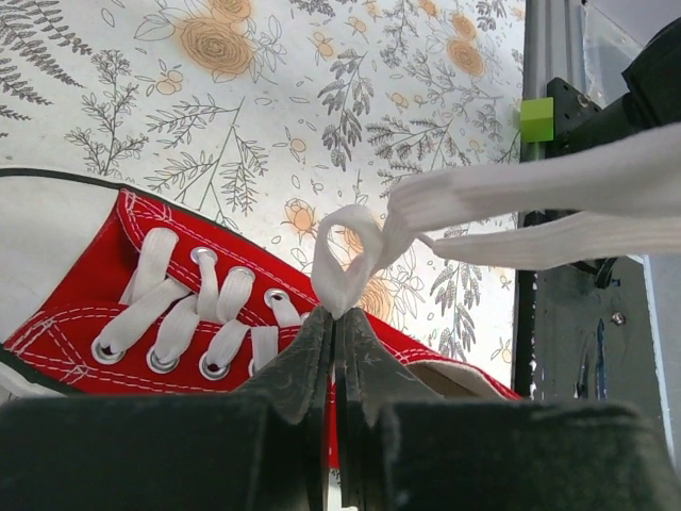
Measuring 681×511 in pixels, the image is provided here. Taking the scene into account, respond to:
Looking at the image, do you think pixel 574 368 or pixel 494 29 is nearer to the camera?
pixel 574 368

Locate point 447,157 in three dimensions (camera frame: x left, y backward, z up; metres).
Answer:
(-0.077, -0.328, 0.071)

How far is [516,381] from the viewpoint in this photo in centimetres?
27.3

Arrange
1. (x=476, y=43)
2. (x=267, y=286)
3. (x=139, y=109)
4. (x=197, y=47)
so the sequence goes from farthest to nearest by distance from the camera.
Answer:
1. (x=476, y=43)
2. (x=197, y=47)
3. (x=139, y=109)
4. (x=267, y=286)

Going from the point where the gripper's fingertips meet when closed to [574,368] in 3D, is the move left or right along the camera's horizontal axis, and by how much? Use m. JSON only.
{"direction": "right", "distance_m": 0.154}

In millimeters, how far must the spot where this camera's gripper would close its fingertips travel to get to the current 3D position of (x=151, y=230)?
77

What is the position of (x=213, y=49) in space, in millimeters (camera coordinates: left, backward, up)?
(75, -270, 121)

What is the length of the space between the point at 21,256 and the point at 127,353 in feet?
0.149

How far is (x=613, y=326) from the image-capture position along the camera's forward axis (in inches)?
12.96

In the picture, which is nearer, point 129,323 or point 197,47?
point 129,323

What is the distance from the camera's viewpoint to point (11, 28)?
220mm

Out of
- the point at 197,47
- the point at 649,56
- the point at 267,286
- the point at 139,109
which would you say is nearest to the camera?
the point at 267,286

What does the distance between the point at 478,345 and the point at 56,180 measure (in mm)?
227

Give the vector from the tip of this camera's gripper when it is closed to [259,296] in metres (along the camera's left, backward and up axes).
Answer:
(0.030, -0.018, 0.005)

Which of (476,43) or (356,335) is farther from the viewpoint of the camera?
(476,43)

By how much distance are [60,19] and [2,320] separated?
0.176m

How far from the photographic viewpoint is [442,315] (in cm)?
26.8

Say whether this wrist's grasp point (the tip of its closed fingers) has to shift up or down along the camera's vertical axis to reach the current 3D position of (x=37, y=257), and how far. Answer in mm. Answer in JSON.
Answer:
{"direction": "up", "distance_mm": 20}

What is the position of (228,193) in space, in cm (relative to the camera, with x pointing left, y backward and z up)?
(5.8, -23.7, 3.2)

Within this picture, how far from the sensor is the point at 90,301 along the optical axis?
145 millimetres

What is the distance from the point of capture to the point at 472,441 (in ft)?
0.101

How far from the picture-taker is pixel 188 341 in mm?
149

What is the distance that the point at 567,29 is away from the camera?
505mm

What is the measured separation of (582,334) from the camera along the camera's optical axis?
31.2 cm

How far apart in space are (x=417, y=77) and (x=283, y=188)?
0.165 metres
